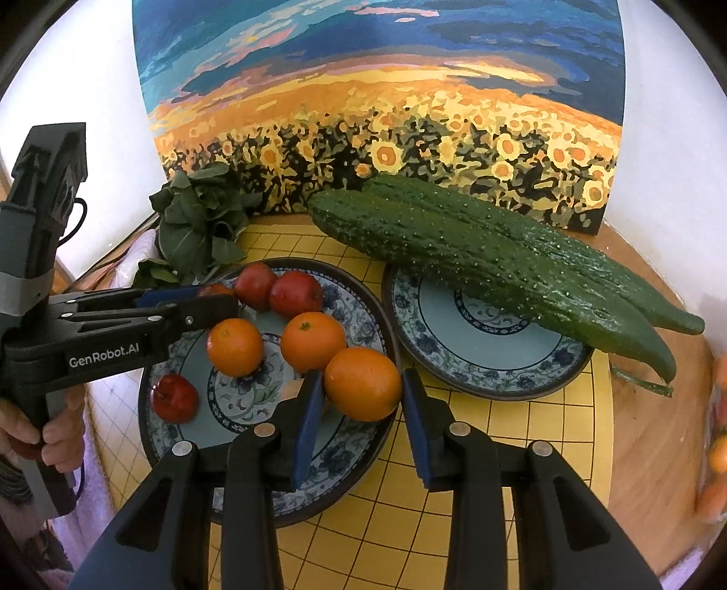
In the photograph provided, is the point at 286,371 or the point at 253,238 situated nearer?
the point at 286,371

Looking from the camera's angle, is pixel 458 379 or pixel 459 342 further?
pixel 459 342

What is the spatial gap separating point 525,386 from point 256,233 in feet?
0.85

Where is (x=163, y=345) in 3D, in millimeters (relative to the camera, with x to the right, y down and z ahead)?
(-84, 17, 95)

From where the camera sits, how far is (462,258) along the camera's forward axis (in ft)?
0.45

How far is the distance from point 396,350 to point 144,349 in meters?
0.12

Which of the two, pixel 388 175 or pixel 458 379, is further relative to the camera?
pixel 388 175

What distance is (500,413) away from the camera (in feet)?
0.42

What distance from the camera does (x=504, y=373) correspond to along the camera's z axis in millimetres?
136

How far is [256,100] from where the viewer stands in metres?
0.19

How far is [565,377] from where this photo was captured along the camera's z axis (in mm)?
119

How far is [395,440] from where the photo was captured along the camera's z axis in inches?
5.10

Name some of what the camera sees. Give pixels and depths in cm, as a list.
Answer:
- yellow grid mat (409, 521): 10.3 cm

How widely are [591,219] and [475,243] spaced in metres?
0.18

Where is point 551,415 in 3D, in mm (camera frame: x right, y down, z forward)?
(104, 62, 121)

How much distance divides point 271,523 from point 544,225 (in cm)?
19.1

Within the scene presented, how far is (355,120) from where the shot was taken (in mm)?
195

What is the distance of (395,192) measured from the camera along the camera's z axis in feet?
0.59
